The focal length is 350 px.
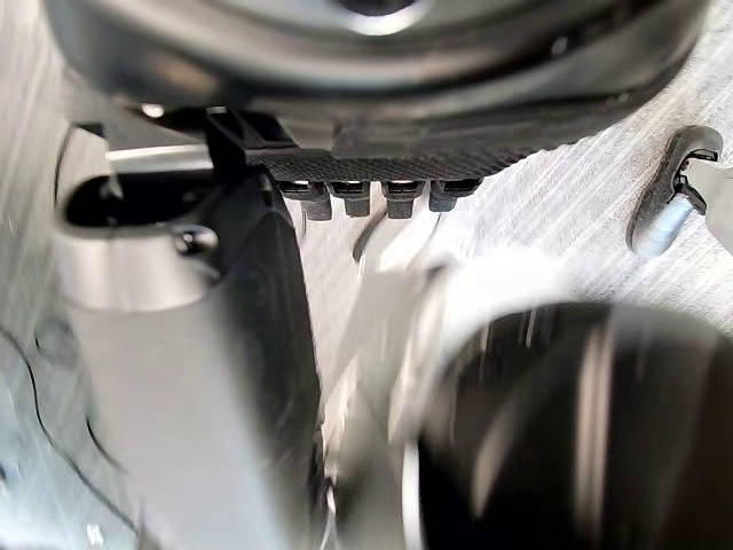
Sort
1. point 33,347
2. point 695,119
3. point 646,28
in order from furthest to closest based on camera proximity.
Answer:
point 33,347 > point 695,119 > point 646,28

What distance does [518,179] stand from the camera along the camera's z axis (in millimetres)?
568

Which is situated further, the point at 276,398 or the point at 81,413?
the point at 81,413

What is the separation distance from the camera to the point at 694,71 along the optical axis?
486 millimetres

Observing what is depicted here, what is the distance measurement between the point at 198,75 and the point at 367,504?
0.471 feet

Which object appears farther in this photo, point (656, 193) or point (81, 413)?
point (81, 413)

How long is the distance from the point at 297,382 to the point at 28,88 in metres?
0.986

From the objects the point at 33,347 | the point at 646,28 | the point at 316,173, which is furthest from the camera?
the point at 33,347

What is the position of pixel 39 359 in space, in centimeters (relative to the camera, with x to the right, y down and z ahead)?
(-84.0, 19.6, 86.6)

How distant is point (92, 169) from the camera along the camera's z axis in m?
0.690

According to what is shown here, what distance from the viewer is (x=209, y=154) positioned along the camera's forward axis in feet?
0.170

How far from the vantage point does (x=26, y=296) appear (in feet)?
2.676

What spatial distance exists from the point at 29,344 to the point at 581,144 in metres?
1.284

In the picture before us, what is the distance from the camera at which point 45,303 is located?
31.93 inches

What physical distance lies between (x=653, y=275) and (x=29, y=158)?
122.4 centimetres

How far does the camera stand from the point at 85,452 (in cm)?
93.3

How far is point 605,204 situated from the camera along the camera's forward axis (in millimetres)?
559

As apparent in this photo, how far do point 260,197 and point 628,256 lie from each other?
0.685m

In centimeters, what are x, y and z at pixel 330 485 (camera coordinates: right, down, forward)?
(-1.0, 5.1, 8.6)

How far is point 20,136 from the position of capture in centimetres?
70.0

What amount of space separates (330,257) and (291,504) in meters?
0.597

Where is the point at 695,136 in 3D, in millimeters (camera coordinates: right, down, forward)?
(479, -214, 502)

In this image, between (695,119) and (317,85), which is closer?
(317,85)
